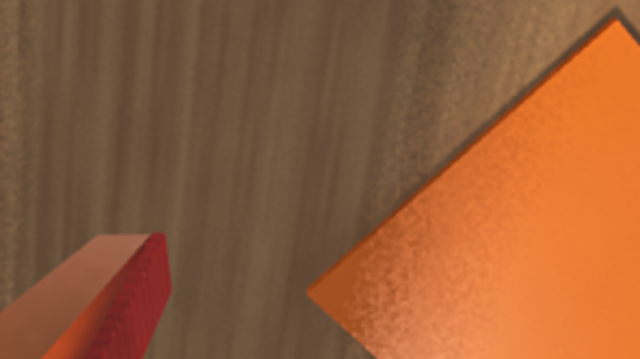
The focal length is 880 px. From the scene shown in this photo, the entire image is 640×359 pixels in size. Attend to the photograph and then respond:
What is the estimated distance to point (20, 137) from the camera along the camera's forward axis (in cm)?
16.3

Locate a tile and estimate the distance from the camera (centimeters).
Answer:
(567, 275), 16.4 centimeters

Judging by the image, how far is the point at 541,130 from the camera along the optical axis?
0.155m

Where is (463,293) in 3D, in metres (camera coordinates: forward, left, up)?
(0.166, -0.028, -0.022)

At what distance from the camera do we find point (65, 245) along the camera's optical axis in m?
0.169

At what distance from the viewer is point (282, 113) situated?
15.9cm

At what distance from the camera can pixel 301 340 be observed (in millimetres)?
174

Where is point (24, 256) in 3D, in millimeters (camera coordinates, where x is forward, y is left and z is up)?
(171, 56, -15)

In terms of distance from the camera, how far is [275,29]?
15.4 centimetres

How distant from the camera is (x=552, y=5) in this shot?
0.492ft

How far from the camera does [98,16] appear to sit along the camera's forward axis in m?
0.155
